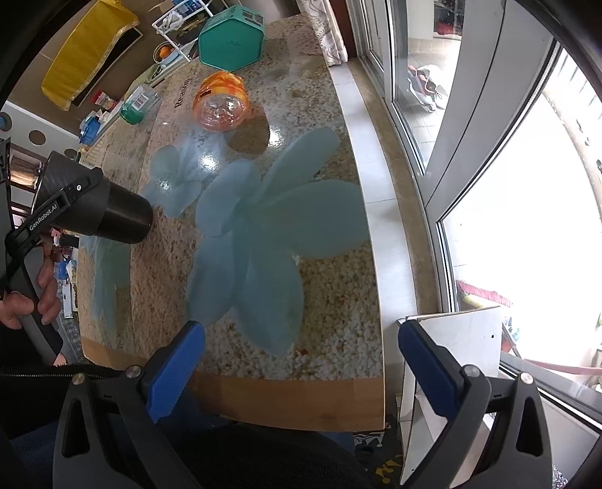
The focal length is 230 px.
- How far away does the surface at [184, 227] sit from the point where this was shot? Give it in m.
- Roughly 0.256 metres.
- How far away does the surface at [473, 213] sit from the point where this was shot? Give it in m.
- Roughly 0.592 metres.
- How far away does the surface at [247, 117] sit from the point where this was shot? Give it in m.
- Roughly 0.252 metres.
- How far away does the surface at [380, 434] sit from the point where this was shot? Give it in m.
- Roughly 0.585 metres.
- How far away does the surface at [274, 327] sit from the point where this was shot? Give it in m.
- Roughly 0.204 metres.
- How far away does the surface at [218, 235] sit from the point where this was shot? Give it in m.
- Roughly 0.238 metres.
